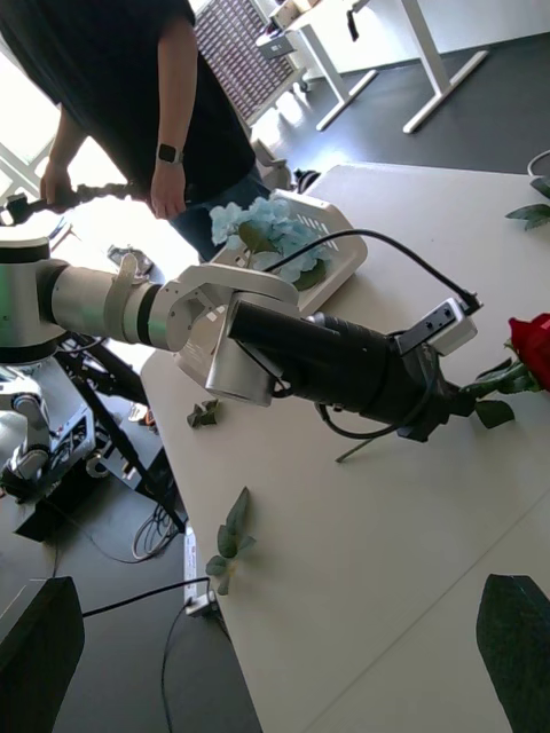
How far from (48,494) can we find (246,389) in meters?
2.400

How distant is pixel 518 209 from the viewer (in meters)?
0.625

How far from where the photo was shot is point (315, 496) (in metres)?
0.567

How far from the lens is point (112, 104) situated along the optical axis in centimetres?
107.1

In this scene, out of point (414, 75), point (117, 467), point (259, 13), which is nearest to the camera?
point (117, 467)

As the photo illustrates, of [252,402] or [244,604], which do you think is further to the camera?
[244,604]

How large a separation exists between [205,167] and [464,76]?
2.055m

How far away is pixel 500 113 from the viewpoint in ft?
6.802

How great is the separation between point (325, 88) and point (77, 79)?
3419 millimetres

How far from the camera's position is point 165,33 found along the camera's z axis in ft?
3.218

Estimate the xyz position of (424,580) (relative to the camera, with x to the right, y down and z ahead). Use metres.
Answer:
(0.149, 0.204, 0.429)

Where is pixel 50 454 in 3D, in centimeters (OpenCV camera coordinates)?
(-122.5, 48.3, 251.4)

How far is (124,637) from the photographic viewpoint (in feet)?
5.431

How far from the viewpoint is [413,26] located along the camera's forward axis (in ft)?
7.372

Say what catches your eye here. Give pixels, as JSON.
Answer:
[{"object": "white latticed tray", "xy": [327, 247]}]

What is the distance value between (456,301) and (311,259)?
0.438 m

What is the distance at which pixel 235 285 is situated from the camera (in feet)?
1.372

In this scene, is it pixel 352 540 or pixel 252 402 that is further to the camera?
pixel 352 540
